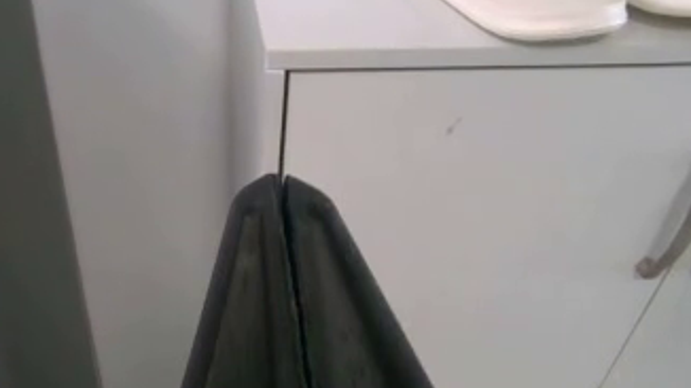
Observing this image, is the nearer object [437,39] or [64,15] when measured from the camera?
[437,39]

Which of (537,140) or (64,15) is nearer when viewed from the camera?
(537,140)

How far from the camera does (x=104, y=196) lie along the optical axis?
466mm

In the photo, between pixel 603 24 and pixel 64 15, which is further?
pixel 64 15

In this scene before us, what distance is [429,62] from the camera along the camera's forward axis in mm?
253

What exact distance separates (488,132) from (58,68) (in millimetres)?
268

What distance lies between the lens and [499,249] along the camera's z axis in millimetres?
310

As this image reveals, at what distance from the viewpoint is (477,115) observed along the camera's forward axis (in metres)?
0.270

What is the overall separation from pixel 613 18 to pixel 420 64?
72 mm

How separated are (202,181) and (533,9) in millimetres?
273

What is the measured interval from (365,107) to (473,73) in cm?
4.0

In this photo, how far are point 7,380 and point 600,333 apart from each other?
0.934 ft

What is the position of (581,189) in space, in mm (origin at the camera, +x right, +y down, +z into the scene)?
(94, -1, 301)

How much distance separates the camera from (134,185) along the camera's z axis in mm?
465

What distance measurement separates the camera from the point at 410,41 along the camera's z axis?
25.3 centimetres

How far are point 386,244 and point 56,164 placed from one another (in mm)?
245

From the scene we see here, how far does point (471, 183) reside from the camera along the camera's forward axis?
287 millimetres

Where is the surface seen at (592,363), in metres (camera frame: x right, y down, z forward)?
(0.121, 0.086, 0.368)

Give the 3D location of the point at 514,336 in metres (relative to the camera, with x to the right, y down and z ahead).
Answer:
(0.078, 0.068, 0.343)

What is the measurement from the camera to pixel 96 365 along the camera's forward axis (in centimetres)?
54.3

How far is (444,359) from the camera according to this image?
1.130 feet
